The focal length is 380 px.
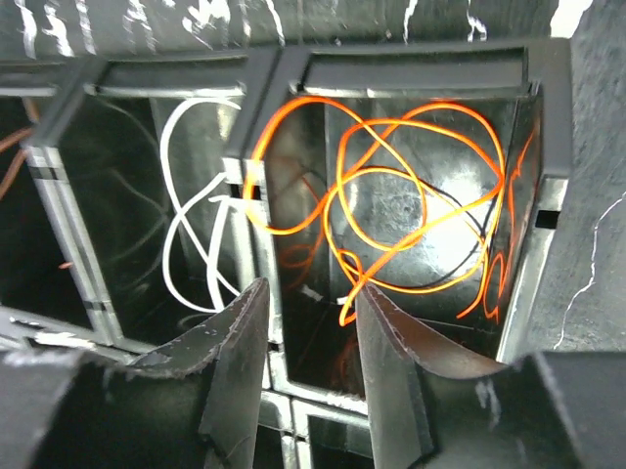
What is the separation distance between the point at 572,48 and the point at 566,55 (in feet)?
0.126

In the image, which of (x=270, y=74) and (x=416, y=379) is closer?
(x=416, y=379)

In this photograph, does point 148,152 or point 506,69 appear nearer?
point 506,69

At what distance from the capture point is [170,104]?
0.248 m

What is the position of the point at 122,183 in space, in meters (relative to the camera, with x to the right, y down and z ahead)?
(-0.123, -0.035, 0.242)

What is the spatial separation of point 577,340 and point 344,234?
15.6cm

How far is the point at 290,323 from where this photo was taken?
0.210 meters

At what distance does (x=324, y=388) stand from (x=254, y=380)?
114mm

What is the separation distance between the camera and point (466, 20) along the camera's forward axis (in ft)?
0.582

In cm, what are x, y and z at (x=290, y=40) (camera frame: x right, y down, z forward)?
(-1.5, -10.8, 20.8)

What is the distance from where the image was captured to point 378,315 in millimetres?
103

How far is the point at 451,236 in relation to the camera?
22.5 centimetres

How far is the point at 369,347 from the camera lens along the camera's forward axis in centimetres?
10.6

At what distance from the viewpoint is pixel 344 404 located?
208 mm

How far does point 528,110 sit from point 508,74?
20 mm

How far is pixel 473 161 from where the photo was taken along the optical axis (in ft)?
0.663

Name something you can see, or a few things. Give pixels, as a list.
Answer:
- orange cable (412, 290)

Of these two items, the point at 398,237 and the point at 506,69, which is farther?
the point at 398,237
